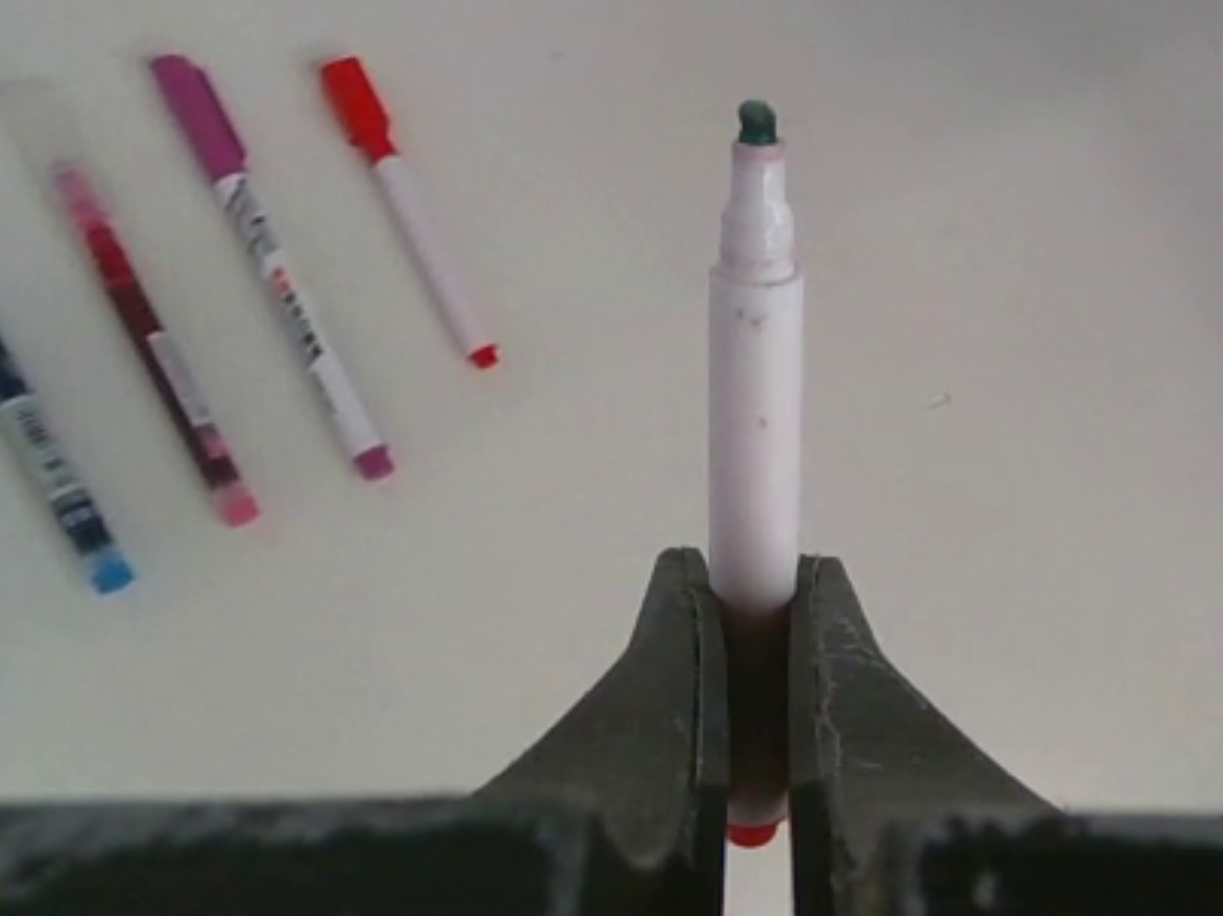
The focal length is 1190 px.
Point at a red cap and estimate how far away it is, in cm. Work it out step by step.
Pixel: (348, 86)
Endpoints: (335, 61), (383, 156)
Size in the image = √((383 − 335)² + (156 − 61)²) = 106 px
Physical size ≈ 3.3 cm
Distance from the camera = focal length × physical size ÷ size in the image = 1190 × 3.3 ÷ 106 = 37.0 cm
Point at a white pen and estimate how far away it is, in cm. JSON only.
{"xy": [752, 281], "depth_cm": 10.8}
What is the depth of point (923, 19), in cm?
45.6
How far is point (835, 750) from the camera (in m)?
0.087
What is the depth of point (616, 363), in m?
0.380
